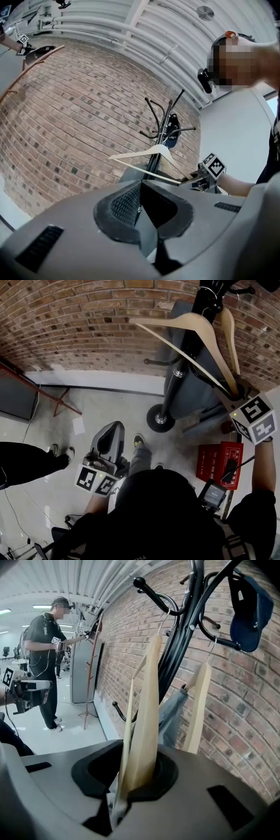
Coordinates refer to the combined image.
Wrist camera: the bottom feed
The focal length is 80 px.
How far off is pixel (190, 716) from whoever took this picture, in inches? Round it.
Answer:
15 in
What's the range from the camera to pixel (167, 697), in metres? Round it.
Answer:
0.51 m
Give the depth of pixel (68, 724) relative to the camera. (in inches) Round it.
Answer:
42 in
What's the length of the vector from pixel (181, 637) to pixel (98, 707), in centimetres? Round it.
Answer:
168 cm
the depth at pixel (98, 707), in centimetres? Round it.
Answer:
152 cm
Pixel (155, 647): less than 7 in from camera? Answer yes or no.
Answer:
yes
